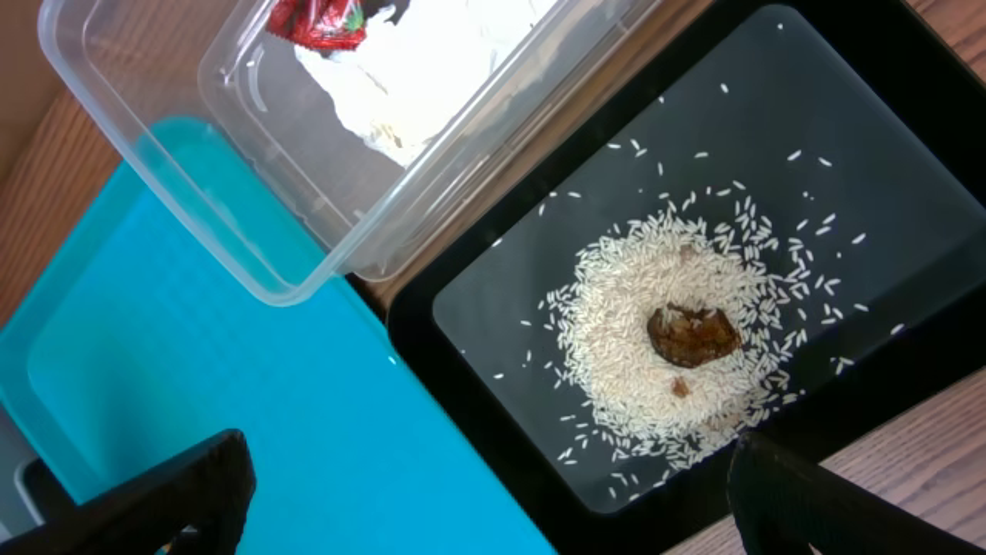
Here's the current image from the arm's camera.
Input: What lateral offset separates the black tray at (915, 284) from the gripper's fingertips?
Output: right: 20.4 cm
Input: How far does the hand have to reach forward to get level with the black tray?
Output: 14.4 cm
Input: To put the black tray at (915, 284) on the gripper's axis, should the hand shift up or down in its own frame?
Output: down
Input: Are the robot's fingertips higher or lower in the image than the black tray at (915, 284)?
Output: lower
